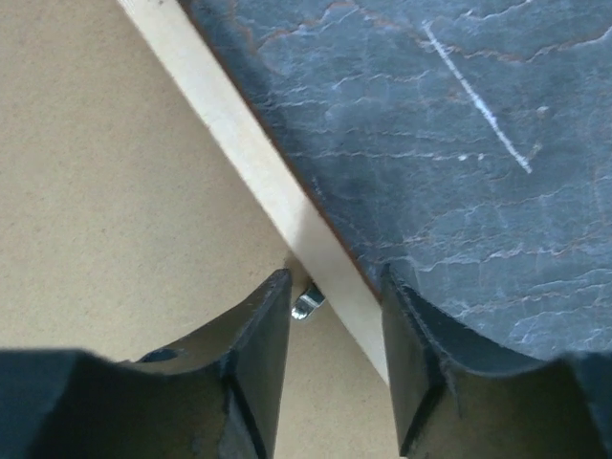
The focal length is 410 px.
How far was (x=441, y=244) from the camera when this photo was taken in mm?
162

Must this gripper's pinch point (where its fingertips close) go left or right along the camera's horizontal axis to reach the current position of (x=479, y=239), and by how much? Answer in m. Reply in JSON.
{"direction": "right", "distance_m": 0.059}

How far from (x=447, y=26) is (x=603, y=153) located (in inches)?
3.13

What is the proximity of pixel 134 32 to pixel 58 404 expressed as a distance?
15.1cm

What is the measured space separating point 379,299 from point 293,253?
39mm

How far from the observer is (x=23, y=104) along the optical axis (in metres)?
0.157

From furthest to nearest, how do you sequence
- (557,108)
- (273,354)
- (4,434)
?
(557,108) → (273,354) → (4,434)

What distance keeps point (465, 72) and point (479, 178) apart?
4.0cm

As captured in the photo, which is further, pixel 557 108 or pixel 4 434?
pixel 557 108

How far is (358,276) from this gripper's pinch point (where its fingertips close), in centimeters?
1.3

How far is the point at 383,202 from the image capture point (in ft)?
0.522

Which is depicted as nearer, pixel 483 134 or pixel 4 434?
pixel 4 434

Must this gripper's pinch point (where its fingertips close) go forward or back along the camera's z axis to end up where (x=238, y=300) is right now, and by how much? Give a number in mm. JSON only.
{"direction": "forward", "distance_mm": 21}

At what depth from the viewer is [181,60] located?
0.147 m

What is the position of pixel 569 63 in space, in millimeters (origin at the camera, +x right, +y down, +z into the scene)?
(99, -62, 146)

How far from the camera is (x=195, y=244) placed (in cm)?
16.6

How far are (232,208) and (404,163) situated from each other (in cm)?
6.8

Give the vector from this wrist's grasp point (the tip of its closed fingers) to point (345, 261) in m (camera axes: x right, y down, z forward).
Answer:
(0.005, -0.005, 0.007)

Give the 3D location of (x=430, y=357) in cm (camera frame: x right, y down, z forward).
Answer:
(2.2, 2.2, 7.0)

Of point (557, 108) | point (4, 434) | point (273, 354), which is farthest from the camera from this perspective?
point (557, 108)

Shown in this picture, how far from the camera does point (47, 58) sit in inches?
6.04

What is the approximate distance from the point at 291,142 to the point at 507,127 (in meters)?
0.083

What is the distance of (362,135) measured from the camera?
15.4cm

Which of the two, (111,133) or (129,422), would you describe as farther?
(111,133)

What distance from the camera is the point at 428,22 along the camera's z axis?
14.5 centimetres

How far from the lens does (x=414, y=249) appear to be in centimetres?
16.3

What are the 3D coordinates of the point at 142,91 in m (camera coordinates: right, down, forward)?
(-0.059, -0.050, 0.155)
